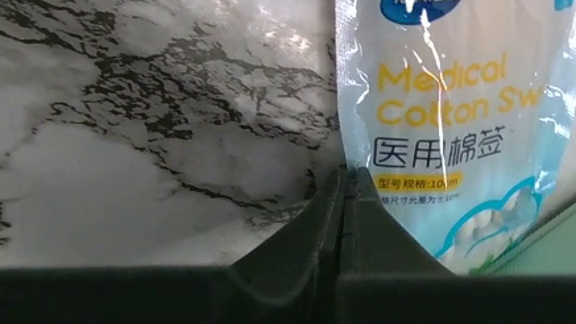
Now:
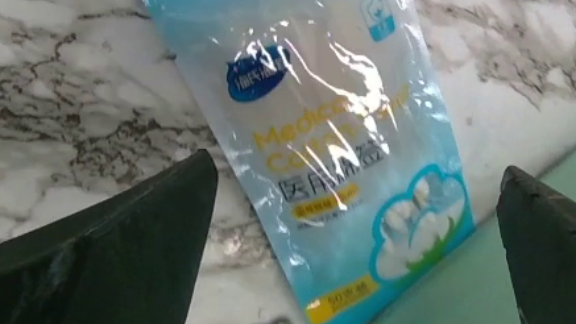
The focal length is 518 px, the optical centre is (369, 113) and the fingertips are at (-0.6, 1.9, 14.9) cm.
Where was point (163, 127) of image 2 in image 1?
[229, 58]
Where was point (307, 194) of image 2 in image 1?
[404, 164]
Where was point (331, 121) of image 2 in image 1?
[474, 89]
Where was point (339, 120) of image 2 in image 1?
[482, 90]
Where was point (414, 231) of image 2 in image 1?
[477, 244]
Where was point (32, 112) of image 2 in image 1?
out of view
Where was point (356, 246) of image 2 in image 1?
[425, 244]
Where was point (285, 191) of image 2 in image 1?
[378, 151]
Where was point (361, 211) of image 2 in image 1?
[452, 206]
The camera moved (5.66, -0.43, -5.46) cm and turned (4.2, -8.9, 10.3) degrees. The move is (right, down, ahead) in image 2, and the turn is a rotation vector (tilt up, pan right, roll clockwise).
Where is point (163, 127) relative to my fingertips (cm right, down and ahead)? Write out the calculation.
Same point in image 1: (229, 58)
Lens distortion: small
Without the rotation = (229, 58) rotated by (-4.2, 8.9, -10.3) degrees = (309, 115)
Disparity in x = 309 - 163 = 146 px
Pixels from centre = 309 - 369 = -60 px
Depth = (focal length * move right - pixels from centre * move ahead) / disparity = (518 * 5.66 - (-60) * (-5.46)) / 146 = (2931.88 - 327.6) / 146 = 2604.28 / 146 = 17.8 cm
Right of the camera = (x - centre x) * depth / focal length = (163 - 369) * 17.8 / 518 = -7.1 cm
Down from the camera = (y - centre y) * depth / focal length = (127 - 113) * 17.8 / 518 = 0.5 cm
From the fingertips = (right, down, depth) - fingertips = (-7.1, 0.5, 17.8) - (-0.6, 1.9, 14.9) = (-6.5, -1.4, 2.9) cm
Between the fingers? no
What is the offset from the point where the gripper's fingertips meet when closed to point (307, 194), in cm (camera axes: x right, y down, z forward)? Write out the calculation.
Same point in image 1: (404, 164)
Lens distortion: small
Without the rotation = (404, 164) rotated by (-4.2, 8.9, -10.3) degrees = (499, 190)
Disparity in x = 499 - 307 = 192 px
Pixels from centre = 499 - 369 = 130 px
Depth = (focal length * move right - pixels from centre * move ahead) / disparity = (518 * 5.66 - 130 * (-5.46)) / 192 = (2931.88 - (-709.8)) / 192 = 3641.68 / 192 = 19.0 cm
Right of the camera = (x - centre x) * depth / focal length = (307 - 369) * 19.0 / 518 = -2.3 cm
Down from the camera = (y - centre y) * depth / focal length = (194 - 113) * 19.0 / 518 = 3.0 cm
From the fingertips = (right, down, depth) - fingertips = (-2.3, 3.0, 19.0) - (-0.6, 1.9, 14.9) = (-1.7, 1.1, 4.1) cm
Between the fingers? no
